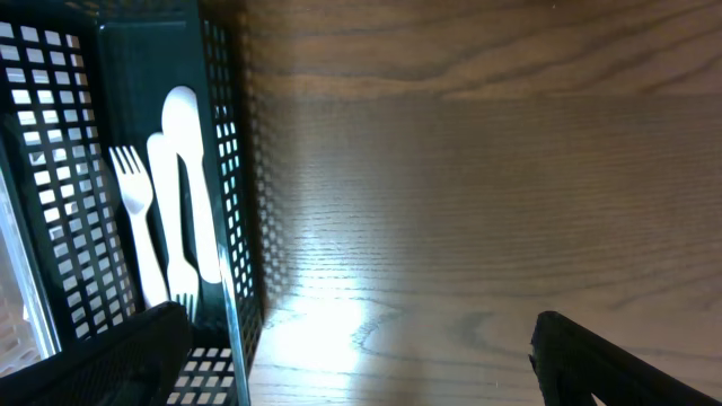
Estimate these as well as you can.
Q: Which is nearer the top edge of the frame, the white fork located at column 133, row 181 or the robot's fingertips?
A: The white fork located at column 133, row 181.
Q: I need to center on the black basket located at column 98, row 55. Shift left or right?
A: left
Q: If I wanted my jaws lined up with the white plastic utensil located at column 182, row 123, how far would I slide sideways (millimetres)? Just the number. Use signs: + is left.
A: 133
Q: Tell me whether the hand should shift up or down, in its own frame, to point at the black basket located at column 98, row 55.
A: up
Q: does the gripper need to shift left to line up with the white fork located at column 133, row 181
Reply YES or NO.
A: YES.
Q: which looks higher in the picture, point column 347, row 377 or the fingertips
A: The fingertips.
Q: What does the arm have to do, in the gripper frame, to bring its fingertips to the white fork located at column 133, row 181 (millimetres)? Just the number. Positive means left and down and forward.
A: (178, 33, 194)
